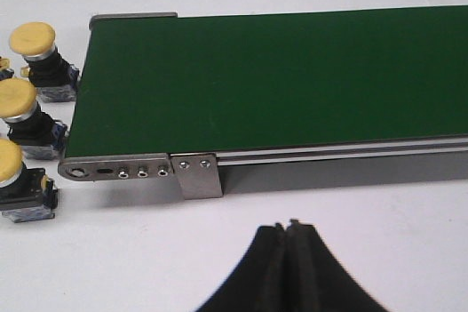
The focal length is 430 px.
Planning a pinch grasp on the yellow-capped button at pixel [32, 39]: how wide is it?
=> Around 3.6 centimeters, I'd say.
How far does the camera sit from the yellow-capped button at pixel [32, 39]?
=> It's 37.7 centimeters away.
